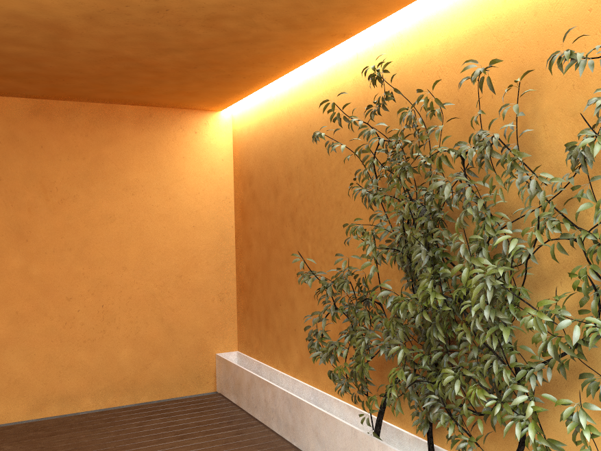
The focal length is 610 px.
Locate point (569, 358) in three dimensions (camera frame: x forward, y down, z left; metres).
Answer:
(2.73, 0.60, -1.22)

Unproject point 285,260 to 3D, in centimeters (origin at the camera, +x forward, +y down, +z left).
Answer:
(547, 31, 13)

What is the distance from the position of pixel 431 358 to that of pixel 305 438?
148 centimetres

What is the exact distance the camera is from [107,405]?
19.8 ft

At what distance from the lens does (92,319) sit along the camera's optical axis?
5.97 metres

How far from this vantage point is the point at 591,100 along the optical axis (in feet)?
8.02

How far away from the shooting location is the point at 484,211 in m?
2.83

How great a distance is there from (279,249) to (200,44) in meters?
2.07

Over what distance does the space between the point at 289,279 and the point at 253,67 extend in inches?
72.9

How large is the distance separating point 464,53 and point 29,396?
4893mm

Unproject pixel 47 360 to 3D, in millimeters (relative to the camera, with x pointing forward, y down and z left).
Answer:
(5789, 1268, 2381)

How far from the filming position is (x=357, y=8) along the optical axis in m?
3.58

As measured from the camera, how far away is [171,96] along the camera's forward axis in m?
5.83

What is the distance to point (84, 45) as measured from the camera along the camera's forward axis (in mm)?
4183

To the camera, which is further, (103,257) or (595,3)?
(103,257)

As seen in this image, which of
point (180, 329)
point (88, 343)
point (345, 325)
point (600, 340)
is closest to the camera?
point (600, 340)

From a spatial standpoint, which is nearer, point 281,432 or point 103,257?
point 281,432

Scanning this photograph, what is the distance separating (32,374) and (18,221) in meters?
1.43

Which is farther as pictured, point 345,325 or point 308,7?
point 345,325

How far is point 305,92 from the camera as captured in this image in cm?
504

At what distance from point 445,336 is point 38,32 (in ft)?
10.2

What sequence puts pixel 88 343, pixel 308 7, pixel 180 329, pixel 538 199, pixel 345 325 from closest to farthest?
pixel 538 199, pixel 308 7, pixel 345 325, pixel 88 343, pixel 180 329

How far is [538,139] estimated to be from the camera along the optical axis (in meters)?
2.86
